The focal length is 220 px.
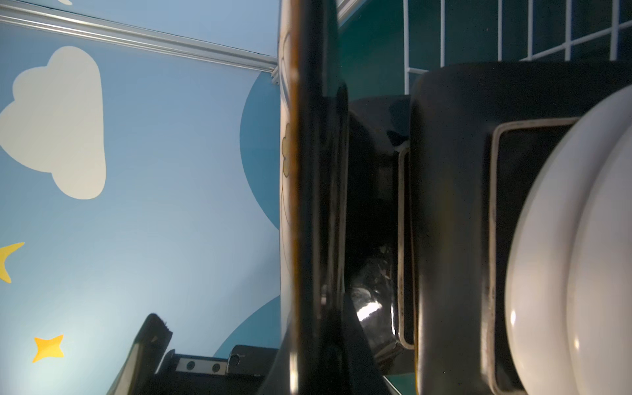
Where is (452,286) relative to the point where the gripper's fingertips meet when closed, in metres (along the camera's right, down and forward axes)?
(0.074, 0.003, 0.026)

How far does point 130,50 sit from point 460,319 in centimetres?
77.1

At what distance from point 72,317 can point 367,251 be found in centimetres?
72.6

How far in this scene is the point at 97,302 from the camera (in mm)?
524

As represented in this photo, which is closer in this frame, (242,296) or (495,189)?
(495,189)

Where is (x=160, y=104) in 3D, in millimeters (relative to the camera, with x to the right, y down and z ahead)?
(-406, -183, 570)

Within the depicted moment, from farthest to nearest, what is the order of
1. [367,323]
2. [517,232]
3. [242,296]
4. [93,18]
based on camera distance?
[242,296]
[93,18]
[367,323]
[517,232]

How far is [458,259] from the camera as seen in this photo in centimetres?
11.8

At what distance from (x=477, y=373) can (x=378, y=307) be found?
2.54 inches

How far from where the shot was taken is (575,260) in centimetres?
9.2

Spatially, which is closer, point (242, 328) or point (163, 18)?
point (163, 18)

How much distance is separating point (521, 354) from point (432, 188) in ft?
0.286

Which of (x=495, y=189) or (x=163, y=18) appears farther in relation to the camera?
(x=163, y=18)

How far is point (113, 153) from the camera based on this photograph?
0.529 m

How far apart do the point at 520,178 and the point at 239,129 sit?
665mm

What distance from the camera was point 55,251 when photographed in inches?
19.21

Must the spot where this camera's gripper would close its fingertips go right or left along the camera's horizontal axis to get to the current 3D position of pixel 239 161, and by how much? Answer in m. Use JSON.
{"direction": "left", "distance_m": 0.237}

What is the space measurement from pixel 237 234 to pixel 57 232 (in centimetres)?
38.0

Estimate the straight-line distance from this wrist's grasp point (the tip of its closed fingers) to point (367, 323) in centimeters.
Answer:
10.5

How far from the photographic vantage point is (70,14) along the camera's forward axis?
46.6 centimetres

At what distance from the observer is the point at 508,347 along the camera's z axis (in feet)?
0.383

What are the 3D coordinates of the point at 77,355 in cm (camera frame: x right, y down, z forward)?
(-55.2, 37.8, 51.0)

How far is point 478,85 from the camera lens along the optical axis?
0.116m

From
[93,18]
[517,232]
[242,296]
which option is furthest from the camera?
[242,296]

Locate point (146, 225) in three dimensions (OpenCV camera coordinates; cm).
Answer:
(-43.7, 10.8, 56.4)

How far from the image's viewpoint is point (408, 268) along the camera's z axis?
0.162m

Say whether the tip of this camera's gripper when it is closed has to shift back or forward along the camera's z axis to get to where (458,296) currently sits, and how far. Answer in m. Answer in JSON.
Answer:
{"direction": "forward", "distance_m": 0.025}
